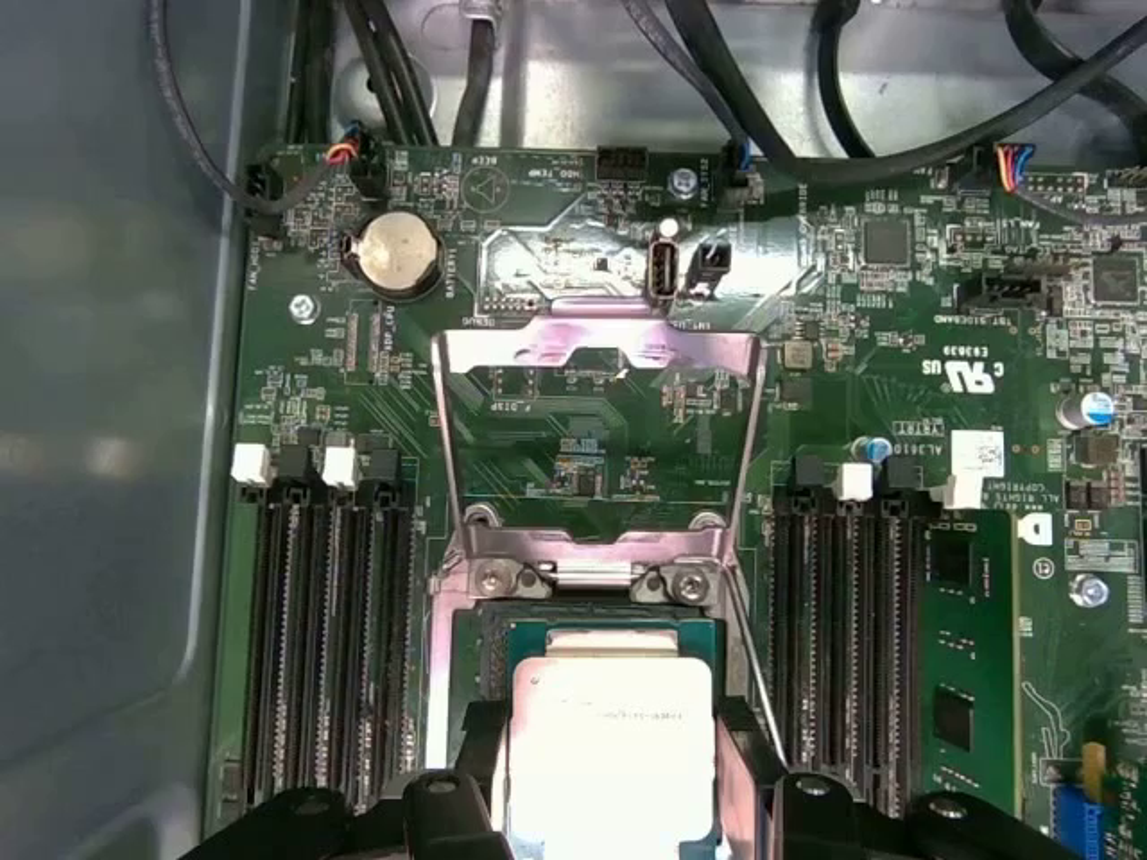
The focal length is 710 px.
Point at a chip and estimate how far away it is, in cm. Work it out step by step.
Pixel: (954, 712)
Edges: (951, 743), (954, 691)
Size in the image = sqrt((954 - 951)**2 + (743 - 691)**2) = 52 px
True size ~ 1.1 cm
Depth = focal length * true size / size in the image = 710 * 1.1 / 52 = 15.0 cm
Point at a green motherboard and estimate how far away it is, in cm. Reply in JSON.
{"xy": [945, 590], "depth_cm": 15.7}
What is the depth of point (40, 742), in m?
0.120
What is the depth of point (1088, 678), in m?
0.169
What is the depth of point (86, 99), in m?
0.125
